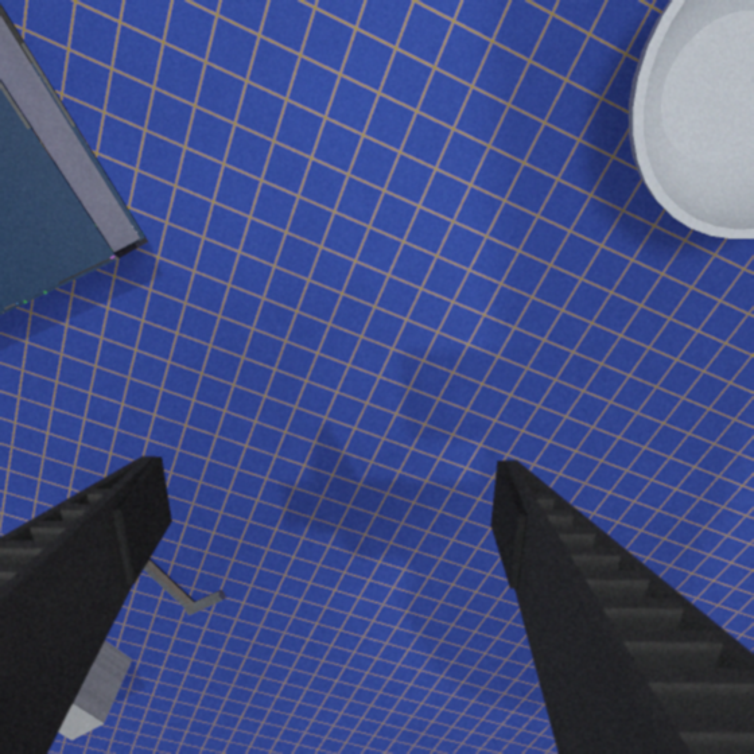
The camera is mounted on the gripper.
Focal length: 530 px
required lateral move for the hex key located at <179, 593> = left
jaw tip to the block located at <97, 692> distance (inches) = 10.9
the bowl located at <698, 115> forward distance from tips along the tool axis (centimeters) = 11.4
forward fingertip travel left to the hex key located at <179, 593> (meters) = 0.133
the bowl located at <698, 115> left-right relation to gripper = right
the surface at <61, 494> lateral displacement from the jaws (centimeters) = left: 14.9
